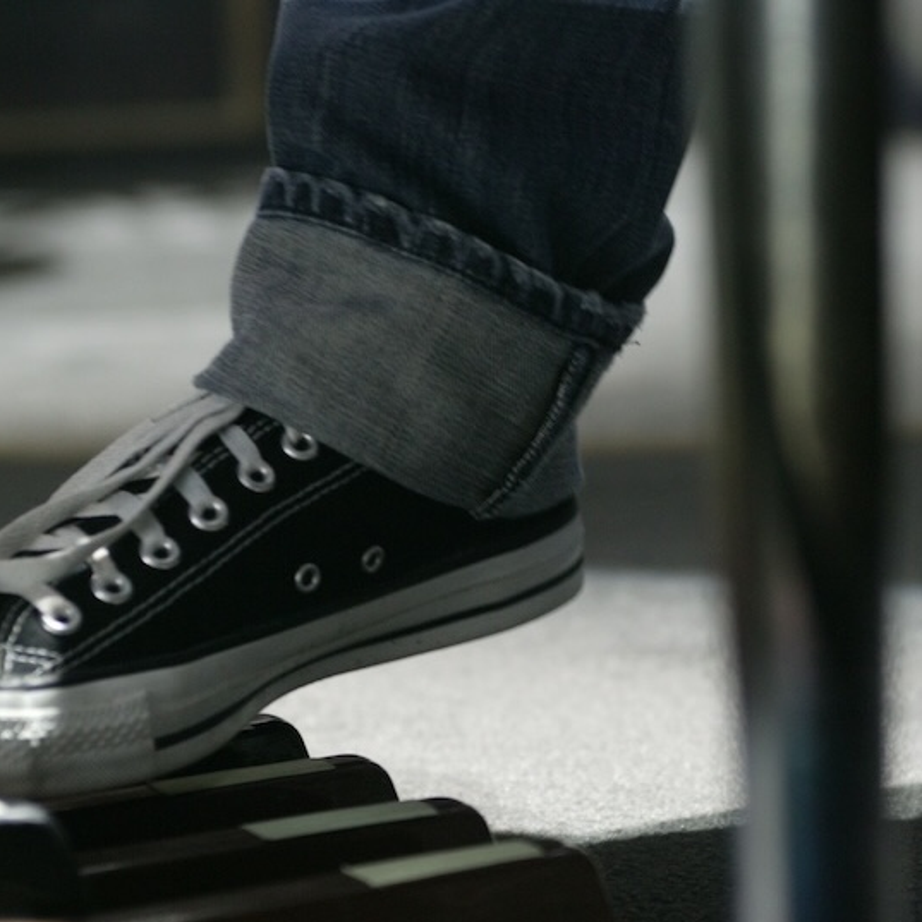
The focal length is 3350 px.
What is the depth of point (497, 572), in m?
1.155
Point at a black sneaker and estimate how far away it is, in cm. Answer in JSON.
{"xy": [145, 617], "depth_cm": 106.7}
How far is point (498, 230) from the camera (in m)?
1.130
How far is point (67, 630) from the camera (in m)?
1.053
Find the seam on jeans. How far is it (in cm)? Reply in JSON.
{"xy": [448, 251], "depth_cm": 112.0}
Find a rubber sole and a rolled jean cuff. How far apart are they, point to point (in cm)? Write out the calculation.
Rubber sole: pixel (119, 709), depth ≈ 105.5 cm
Rolled jean cuff: pixel (414, 345), depth ≈ 111.7 cm
Gap in the image plane ≈ 14.8 cm
Depth gap = 111.7 - 105.5 = 6.2 cm
Total distance = sqrt(gap in the image plane^2 + depth gap^2) = sqrt(14.8^2 + 6.2^2) = 16.0 cm
